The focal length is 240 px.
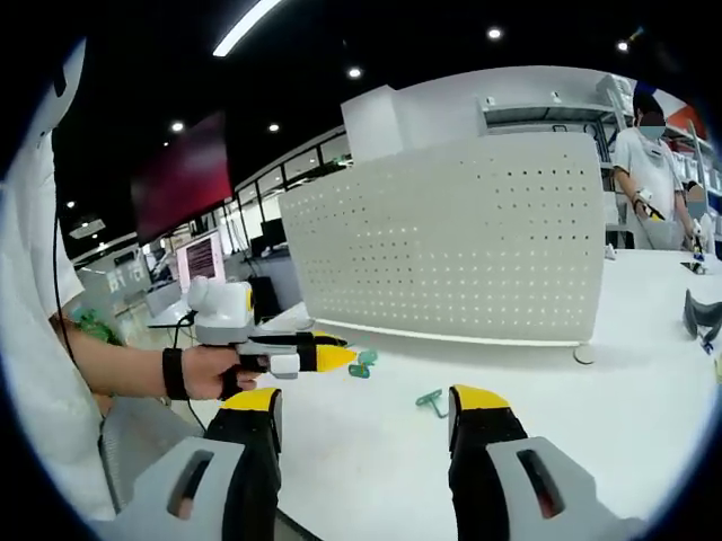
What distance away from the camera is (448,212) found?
375 millimetres

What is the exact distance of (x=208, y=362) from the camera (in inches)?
8.05

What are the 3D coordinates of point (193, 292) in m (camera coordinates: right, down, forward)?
(-0.183, 0.015, 0.206)

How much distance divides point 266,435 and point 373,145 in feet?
9.766

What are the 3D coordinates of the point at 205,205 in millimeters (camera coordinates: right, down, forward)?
(-538, -247, 648)

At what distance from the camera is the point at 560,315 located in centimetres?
31.4

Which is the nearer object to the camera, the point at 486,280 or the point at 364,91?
the point at 486,280

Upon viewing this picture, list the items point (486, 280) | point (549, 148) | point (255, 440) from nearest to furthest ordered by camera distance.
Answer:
point (255, 440)
point (549, 148)
point (486, 280)

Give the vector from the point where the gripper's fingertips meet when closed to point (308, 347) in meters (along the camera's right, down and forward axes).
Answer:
(-0.072, 0.019, 0.116)

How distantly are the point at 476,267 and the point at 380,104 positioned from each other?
2.809 meters

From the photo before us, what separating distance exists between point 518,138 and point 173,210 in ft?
3.372

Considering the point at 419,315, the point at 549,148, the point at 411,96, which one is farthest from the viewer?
the point at 411,96

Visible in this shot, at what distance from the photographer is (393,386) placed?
37.0cm

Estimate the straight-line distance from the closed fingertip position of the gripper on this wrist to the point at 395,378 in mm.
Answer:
288

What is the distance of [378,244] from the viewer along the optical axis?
475mm

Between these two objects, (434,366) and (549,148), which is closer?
(549,148)

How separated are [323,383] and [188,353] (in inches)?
10.30

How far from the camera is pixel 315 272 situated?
608mm

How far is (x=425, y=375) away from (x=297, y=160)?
474.3 cm

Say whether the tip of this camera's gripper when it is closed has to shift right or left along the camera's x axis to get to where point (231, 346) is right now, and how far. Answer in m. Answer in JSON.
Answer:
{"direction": "left", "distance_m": 0.155}

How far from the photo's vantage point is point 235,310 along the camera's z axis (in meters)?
0.222

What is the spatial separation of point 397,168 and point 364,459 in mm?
459

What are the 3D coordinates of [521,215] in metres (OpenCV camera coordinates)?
(0.246, -0.099, 0.307)

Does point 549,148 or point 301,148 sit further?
point 301,148

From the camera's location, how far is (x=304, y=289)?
2.169 feet

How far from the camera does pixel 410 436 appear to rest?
262 millimetres

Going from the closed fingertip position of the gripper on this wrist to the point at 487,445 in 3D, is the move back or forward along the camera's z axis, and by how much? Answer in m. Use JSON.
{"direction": "back", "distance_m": 0.075}
